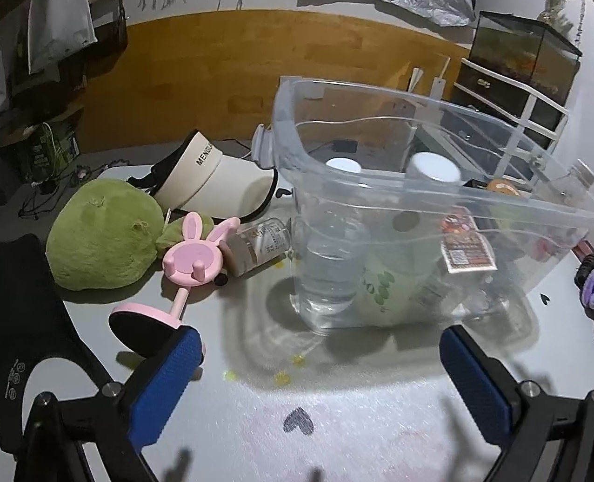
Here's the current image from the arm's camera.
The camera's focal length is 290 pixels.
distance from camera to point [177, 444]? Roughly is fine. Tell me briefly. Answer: In this image, the depth of point [177, 444] is roughly 197 millimeters.
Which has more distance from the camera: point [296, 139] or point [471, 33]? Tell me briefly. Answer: Of the two, point [471, 33] and point [296, 139], the farther is point [471, 33].
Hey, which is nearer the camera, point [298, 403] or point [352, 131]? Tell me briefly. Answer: Looking at point [298, 403] and point [352, 131], the camera sits closer to point [298, 403].
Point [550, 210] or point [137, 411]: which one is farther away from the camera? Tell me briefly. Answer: Depth comparison of point [550, 210] and point [137, 411]: the farther is point [550, 210].
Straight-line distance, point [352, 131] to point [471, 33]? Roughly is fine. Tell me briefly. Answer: Measured in 3D, the distance from point [352, 131] to point [471, 33] is 998 millimeters.
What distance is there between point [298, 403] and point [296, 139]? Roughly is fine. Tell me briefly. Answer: The distance of point [298, 403] from point [296, 139] is about 230 millimeters.
